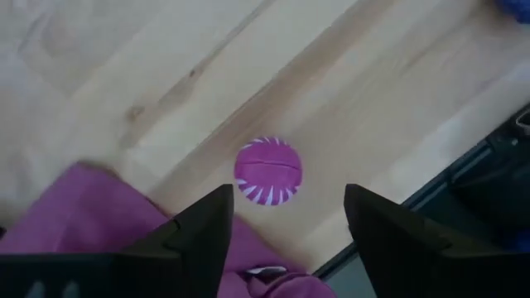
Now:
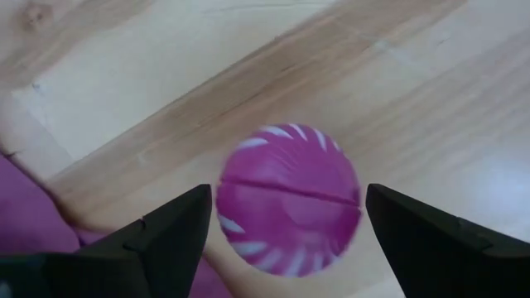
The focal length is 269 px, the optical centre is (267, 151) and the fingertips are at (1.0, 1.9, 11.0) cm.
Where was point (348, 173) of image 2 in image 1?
[293, 155]
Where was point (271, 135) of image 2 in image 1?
[254, 142]
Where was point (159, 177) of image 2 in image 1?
[204, 178]
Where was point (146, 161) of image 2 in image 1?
[196, 171]
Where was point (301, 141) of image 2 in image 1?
[268, 143]
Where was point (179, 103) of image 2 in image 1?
[209, 138]
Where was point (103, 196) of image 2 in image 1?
[176, 195]
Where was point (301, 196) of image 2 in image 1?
[270, 164]
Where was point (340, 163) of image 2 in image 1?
[288, 150]
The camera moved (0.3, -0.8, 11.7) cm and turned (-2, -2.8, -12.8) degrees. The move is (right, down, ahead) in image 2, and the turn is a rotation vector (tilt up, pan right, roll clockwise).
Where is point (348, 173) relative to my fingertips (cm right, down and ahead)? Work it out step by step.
In image 1: (293, 155)
Lens distortion: small
With the camera's turn undone = (293, 155) rotated by (2, 2.8, 12.8) degrees = (306, 153)
Parallax in x = 306 − 348 = -42 px
Pixels from centre = 306 − 267 = 39 px
Depth = (focal length × move right − pixels from centre × move ahead) / parallax = (269 × 0.3 − 39 × 11.7) / (-42) = (80.7 − 456.3) / (-42) = -375.6 / (-42) = 8.9 cm
Right of the camera = (x − centre x) × depth / focal length = (348 − 267) × 8.9 / 269 = 2.7 cm
Down from the camera = (y − centre y) × depth / focal length = (173 − 151) × 8.9 / 269 = 0.7 cm
Offset = (right, down, depth) − fingertips = (2.7, 0.7, 8.9) − (1.0, 1.9, 11.0) = (1.7, -1.2, -2.1) cm
Between the fingers? maybe
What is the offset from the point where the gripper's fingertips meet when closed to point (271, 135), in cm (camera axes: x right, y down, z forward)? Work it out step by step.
In image 1: (254, 142)
Lens distortion: small
With the camera's turn undone = (254, 142) rotated by (2, 2.8, 12.8) degrees = (270, 131)
Parallax in y = 131 − 135 = -4 px, too small to triangulate
Estimated depth ≈ 9.0 cm
Right of the camera = (x − centre x) × depth / focal length = (271 − 267) × 9.0 / 269 = 0.1 cm
Down from the camera = (y − centre y) × depth / focal length = (135 − 151) × 9.0 / 269 = -0.5 cm
Offset = (right, down, depth) − fingertips = (0.1, -0.5, 9.0) − (1.0, 1.9, 11.0) = (-0.9, -2.4, -2.0) cm
Between the fingers? no
